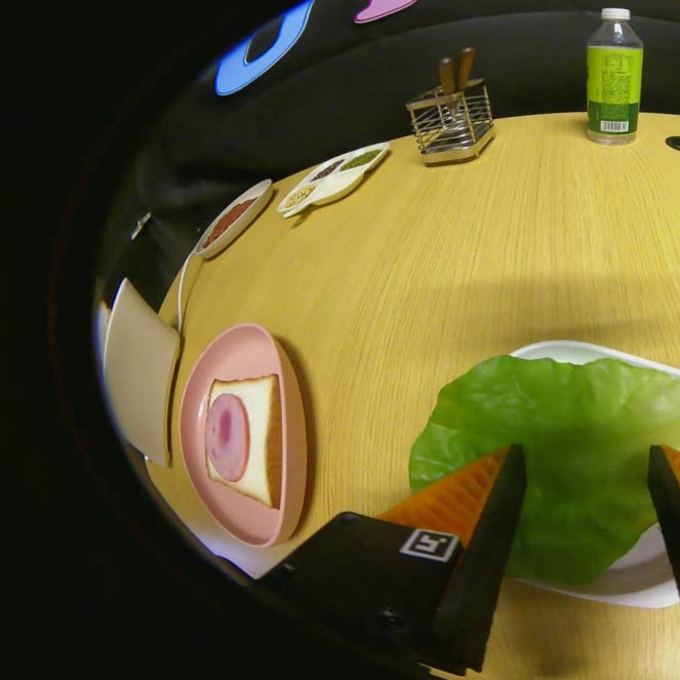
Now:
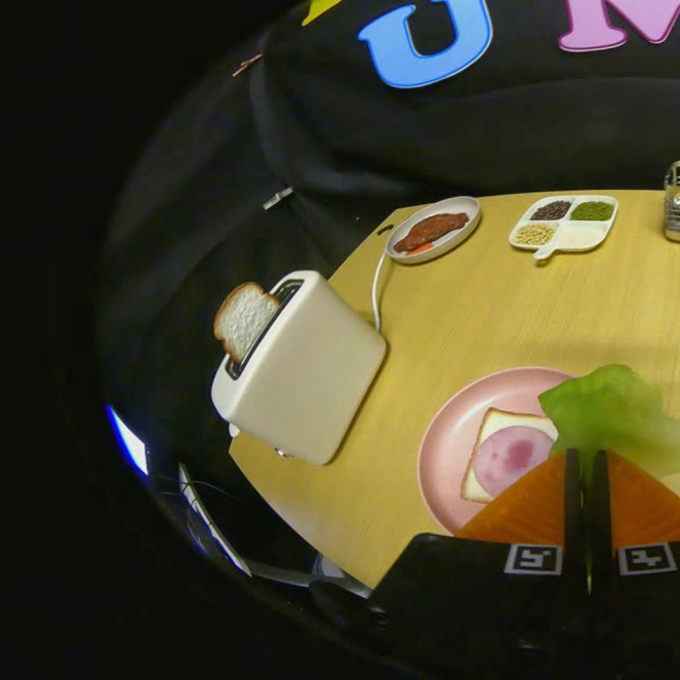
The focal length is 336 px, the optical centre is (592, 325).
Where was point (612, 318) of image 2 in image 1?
[336, 258]
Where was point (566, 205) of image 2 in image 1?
[342, 162]
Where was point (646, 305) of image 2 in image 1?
[373, 235]
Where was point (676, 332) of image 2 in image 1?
[395, 257]
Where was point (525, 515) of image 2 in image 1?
on the gripper
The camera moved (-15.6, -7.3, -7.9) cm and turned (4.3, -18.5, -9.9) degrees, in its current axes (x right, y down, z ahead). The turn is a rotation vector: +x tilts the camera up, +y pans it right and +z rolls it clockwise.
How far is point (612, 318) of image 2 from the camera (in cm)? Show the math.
Same point in image 1: (336, 258)
Lens distortion: too large to triangulate
Estimated depth ≈ 38.3 cm
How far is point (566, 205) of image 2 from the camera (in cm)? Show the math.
Same point in image 1: (342, 162)
Lens distortion: too large to triangulate
Estimated depth ≈ 54.2 cm
